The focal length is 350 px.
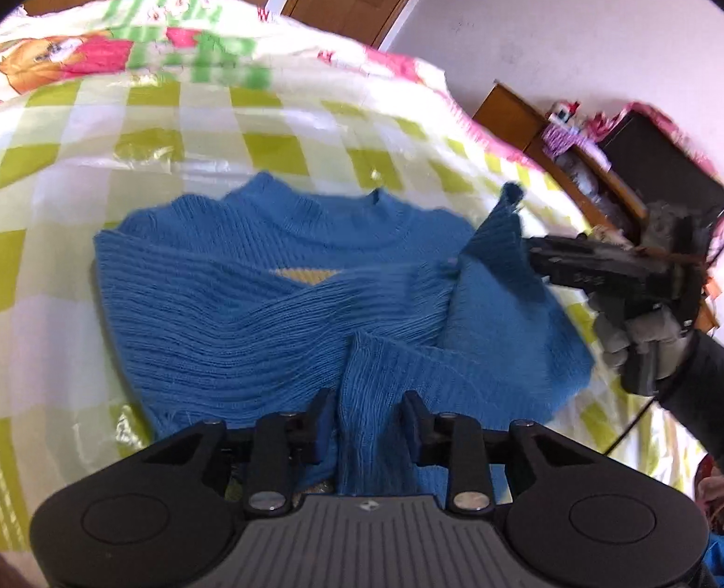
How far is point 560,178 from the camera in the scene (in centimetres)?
115.1

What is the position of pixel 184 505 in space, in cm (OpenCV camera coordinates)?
(-3.4, 4.0, 5.1)

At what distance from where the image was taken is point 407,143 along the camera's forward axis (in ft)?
1.36

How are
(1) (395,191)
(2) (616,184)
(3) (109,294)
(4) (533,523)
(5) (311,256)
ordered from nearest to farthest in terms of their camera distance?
(4) (533,523), (3) (109,294), (5) (311,256), (1) (395,191), (2) (616,184)

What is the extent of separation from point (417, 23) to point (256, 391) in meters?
3.15

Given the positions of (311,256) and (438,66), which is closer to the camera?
(311,256)

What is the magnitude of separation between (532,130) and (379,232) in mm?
1355

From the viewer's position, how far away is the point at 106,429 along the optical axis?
0.11 m

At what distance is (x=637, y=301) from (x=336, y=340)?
0.796 feet

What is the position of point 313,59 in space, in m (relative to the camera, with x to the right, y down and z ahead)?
(-0.071, -0.343, 0.423)

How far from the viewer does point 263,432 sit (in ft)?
0.28

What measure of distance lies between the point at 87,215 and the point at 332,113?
303 millimetres

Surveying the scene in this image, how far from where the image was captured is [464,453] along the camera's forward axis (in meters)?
0.08

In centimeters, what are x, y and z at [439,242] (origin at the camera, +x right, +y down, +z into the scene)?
(7.1, -4.8, 31.4)

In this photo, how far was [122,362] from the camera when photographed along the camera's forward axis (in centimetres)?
11.9

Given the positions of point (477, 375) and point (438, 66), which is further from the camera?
point (438, 66)

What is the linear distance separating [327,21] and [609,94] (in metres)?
2.08

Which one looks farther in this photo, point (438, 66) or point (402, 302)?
point (438, 66)

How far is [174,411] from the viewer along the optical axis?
117 mm

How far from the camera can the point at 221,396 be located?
13.1cm

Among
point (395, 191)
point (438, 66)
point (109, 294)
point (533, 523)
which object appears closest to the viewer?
point (533, 523)

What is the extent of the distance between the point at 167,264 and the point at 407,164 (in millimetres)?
308

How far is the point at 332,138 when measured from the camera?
34.8cm
